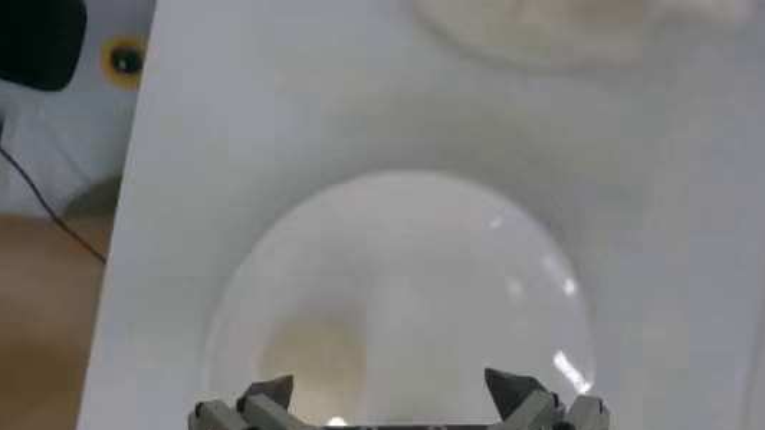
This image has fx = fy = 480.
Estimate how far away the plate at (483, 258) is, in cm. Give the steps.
Real size ≈ 28.5 cm
Opposite edges: (221, 302), (579, 293)
Size in pixels = √((579 − 221)² + (302 − 293)²) = 358 px
Depth = focal length × real size ÷ size in pixels = 480 × 28.5 ÷ 358 = 38.2 cm
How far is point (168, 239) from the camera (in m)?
0.35
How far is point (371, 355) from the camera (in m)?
0.38
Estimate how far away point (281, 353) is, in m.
0.36
